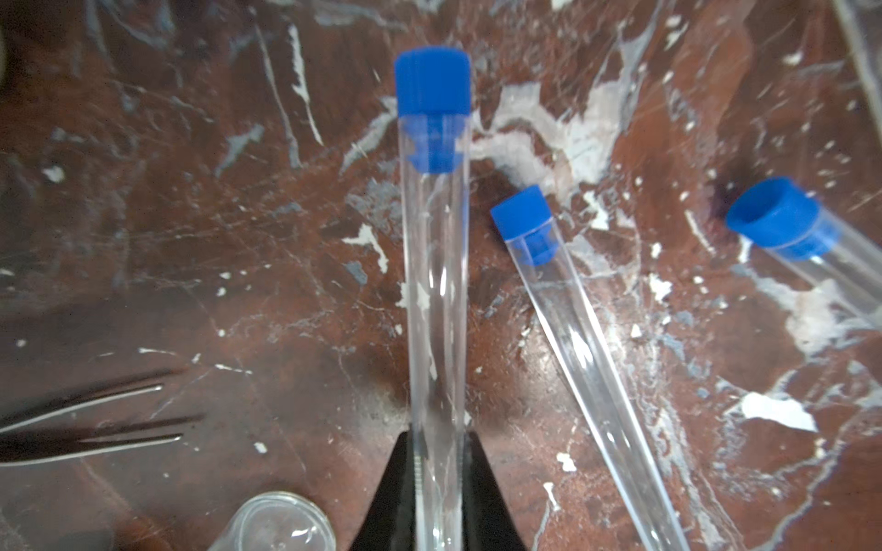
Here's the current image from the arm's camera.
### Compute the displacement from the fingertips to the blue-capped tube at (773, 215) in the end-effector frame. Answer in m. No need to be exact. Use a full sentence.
To touch the blue-capped tube at (773, 215), the robot must shift its gripper 0.09 m to the right, 0.06 m up and 0.02 m forward.

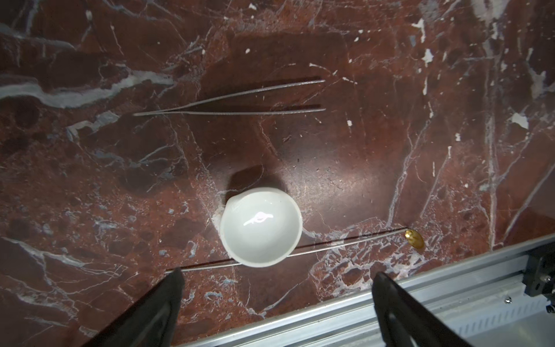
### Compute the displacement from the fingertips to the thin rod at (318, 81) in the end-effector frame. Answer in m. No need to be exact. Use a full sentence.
To touch the thin rod at (318, 81), the robot must shift its gripper 0.03 m to the right, 0.08 m up and 0.10 m forward.

